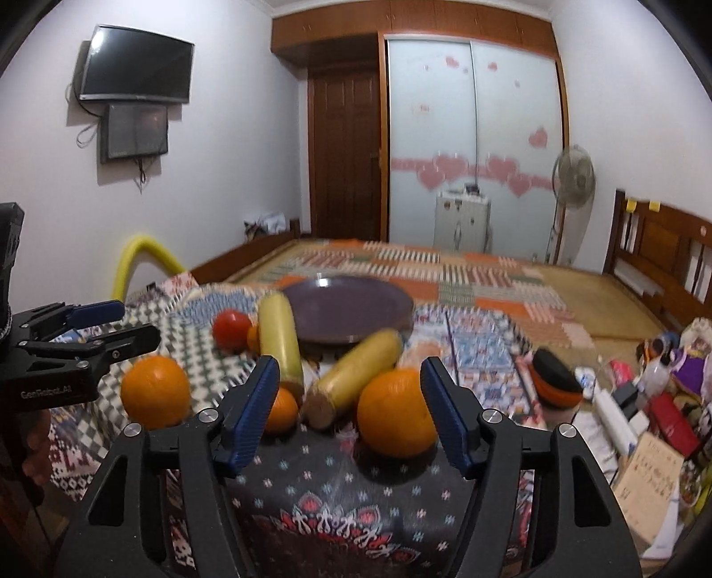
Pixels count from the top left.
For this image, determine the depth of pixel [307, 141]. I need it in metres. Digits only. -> 2.628
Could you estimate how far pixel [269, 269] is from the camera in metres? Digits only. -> 1.127
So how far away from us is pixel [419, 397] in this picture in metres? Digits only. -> 0.159
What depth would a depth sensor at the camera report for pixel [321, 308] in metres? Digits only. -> 0.370
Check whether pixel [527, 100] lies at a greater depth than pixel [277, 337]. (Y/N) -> Y
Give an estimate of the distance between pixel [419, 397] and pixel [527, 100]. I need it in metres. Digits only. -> 2.441
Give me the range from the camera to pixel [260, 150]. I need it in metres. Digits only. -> 2.030
